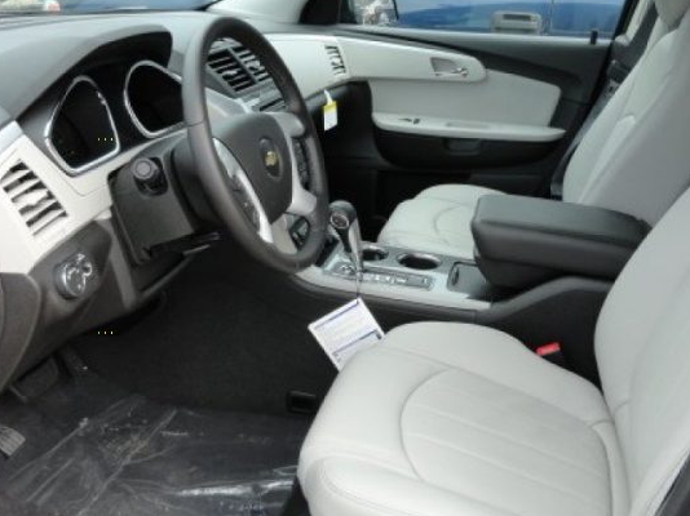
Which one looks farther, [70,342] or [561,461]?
[70,342]

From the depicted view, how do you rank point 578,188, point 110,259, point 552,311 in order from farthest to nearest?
point 578,188 → point 552,311 → point 110,259

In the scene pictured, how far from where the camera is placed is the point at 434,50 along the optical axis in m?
2.85

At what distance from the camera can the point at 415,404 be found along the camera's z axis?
1242mm

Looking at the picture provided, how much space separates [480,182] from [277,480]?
150 centimetres

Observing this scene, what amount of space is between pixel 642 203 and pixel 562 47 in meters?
1.18

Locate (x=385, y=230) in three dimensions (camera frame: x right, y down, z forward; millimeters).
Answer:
(105, -71, 2132)

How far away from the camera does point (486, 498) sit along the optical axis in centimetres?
105

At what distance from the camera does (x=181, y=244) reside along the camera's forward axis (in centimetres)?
139

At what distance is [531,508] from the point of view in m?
1.05

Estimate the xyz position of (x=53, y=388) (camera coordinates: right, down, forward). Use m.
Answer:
(-0.63, 0.28, 1.79)

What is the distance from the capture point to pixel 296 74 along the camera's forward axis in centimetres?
263

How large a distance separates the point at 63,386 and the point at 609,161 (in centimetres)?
133

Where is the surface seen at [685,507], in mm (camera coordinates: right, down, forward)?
(345, 253, 830)

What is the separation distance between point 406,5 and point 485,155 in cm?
62

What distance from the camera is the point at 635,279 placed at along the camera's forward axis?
1381 millimetres

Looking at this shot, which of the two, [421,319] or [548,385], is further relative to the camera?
[421,319]

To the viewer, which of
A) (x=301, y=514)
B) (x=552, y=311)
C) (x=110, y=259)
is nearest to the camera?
(x=301, y=514)

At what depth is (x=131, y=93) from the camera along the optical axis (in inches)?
59.1

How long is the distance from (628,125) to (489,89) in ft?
3.17

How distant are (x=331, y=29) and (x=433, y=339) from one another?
171 centimetres

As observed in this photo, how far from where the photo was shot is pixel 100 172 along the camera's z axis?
1.28 metres

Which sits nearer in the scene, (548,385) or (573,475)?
(573,475)
